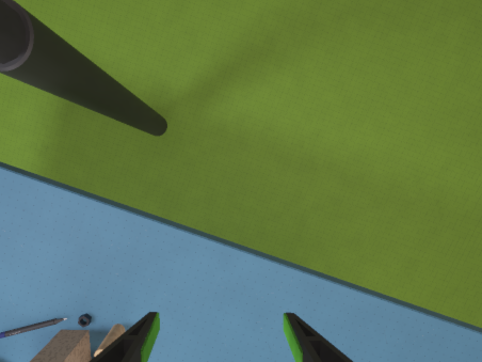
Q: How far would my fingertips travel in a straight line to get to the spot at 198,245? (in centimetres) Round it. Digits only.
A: 26
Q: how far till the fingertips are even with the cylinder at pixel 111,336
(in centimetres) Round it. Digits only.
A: 23
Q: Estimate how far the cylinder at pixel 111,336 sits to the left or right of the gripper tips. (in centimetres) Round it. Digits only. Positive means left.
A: 15
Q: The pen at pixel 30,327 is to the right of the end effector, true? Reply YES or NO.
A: NO.
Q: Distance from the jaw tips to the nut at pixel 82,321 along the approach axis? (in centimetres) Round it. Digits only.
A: 25
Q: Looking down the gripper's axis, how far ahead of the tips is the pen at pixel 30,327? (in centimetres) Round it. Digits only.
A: 25
